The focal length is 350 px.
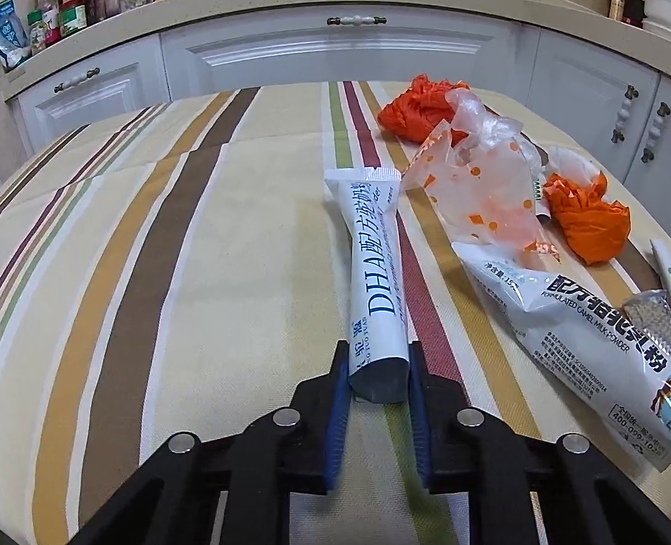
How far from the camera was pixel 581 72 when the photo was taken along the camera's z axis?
479mm

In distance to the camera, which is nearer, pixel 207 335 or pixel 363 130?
pixel 207 335

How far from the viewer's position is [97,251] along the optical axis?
0.190m

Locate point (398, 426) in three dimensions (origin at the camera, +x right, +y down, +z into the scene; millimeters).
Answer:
(21, 54, 111)

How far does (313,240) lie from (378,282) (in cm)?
6.8

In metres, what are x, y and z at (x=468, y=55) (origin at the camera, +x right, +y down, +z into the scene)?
(0.292, -0.505, 0.642)

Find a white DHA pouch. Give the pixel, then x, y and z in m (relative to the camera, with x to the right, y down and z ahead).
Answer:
(374,270), at (0.015, -0.001, 0.131)

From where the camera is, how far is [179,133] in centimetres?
32.5

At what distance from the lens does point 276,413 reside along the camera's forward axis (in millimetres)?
82

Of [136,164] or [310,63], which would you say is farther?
[310,63]

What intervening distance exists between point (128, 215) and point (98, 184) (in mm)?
92

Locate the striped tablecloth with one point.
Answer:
[156,253]

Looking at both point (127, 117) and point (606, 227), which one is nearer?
point (606, 227)

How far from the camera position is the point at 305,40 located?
1.889ft

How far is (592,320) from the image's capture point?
101 mm

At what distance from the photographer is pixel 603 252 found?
149mm

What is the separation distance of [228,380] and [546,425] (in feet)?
0.405

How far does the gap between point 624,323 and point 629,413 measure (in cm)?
3.3

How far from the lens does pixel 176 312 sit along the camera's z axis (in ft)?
0.502
